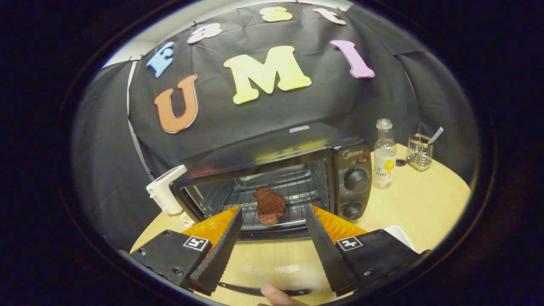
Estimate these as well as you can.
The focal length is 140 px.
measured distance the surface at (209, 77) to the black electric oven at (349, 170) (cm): 67.4
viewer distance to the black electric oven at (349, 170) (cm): 17.2
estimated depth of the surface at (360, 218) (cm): 22.9
